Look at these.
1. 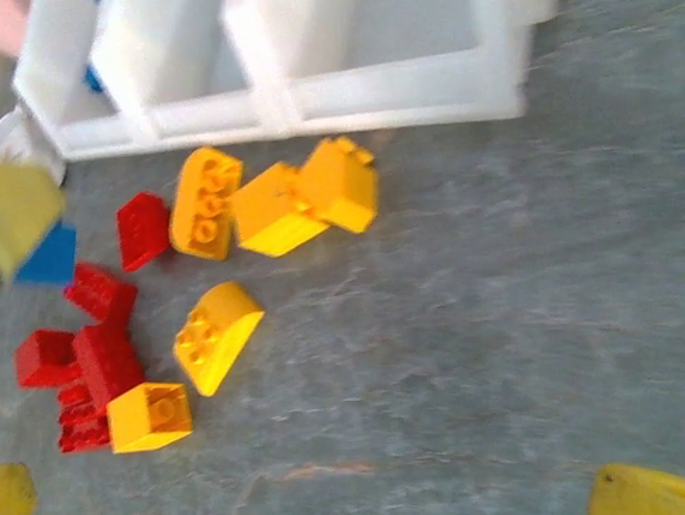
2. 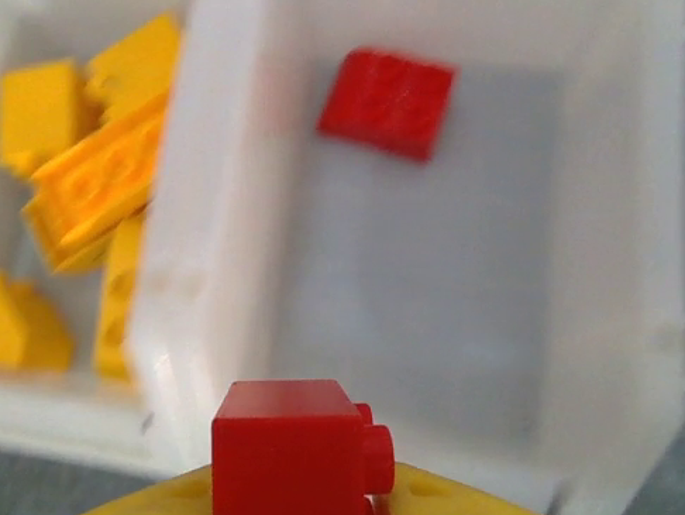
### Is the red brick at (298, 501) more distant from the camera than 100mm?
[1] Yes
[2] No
2

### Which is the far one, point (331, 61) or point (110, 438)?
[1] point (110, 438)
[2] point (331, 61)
2

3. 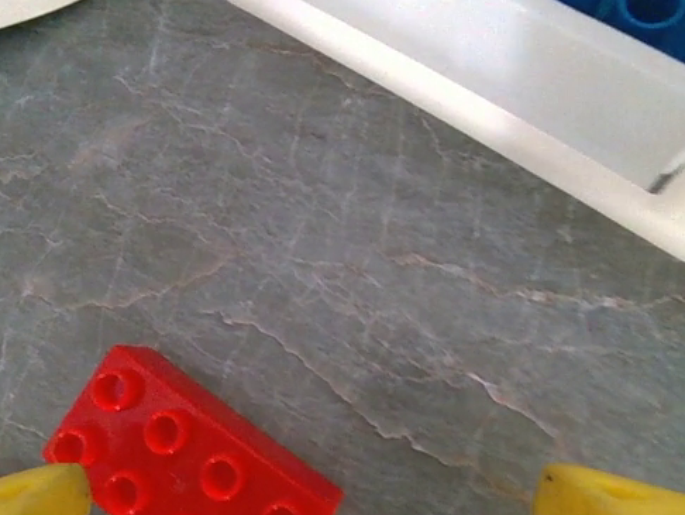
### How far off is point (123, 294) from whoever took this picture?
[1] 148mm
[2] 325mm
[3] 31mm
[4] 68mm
1

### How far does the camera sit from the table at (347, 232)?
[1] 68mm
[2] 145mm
2

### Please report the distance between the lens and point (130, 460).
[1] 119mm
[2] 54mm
1

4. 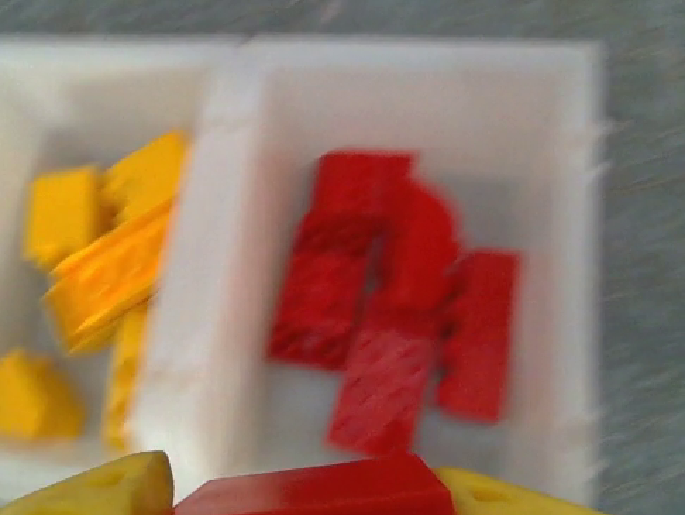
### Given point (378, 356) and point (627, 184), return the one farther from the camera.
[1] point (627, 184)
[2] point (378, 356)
1

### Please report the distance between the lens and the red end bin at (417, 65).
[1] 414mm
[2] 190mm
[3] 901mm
2

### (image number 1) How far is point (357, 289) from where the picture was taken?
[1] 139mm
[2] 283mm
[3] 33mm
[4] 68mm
2

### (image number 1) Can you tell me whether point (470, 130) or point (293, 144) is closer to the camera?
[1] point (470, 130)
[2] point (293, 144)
1

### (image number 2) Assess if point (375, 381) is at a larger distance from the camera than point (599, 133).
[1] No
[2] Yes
2

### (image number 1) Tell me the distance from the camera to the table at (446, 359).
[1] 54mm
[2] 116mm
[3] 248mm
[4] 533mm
3

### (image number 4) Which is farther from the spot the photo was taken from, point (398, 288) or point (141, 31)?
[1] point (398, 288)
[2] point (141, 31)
2

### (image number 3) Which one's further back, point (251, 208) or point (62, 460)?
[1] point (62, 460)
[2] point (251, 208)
2

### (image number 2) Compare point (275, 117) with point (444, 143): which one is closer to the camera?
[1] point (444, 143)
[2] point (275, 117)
2

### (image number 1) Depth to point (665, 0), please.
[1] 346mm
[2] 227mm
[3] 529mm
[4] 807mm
2

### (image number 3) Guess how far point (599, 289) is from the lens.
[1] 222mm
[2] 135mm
2

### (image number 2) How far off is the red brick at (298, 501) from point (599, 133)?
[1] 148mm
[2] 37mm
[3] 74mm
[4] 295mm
1

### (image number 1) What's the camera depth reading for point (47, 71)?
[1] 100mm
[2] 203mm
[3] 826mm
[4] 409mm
4

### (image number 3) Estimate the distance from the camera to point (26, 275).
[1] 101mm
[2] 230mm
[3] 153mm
3

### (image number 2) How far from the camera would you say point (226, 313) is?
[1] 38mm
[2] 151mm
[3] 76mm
2

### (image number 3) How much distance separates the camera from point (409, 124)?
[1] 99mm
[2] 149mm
2

